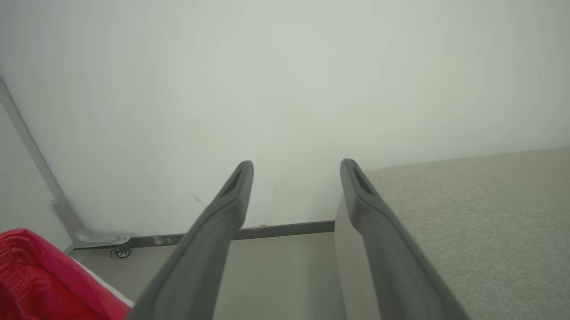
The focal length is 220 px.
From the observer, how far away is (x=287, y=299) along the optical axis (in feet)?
1.948

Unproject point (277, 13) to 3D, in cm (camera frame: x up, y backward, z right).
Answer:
(37.3, -49.9, -2.1)

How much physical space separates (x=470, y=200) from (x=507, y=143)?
1.713 feet

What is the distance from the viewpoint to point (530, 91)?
0.544m

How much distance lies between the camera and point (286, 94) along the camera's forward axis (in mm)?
582

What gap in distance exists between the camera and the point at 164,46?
541 millimetres

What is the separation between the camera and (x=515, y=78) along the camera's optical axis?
533 mm

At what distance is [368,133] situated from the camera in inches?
24.53

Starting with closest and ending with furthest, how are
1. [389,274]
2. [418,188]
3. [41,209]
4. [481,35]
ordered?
[389,274] < [418,188] < [481,35] < [41,209]

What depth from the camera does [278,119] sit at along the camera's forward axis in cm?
61.4

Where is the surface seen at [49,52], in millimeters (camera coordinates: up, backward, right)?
(332, -556, -638)

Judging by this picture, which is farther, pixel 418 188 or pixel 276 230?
pixel 276 230

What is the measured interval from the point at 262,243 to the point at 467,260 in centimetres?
64.6

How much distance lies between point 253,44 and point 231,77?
0.097 m

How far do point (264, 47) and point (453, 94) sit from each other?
1.625ft

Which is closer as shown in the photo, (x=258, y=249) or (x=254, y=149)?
(x=254, y=149)

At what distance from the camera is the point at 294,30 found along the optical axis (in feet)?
1.686

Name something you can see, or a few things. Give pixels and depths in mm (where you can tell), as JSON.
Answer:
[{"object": "shorts", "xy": [40, 275]}, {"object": "seat", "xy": [481, 214], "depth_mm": 266}]
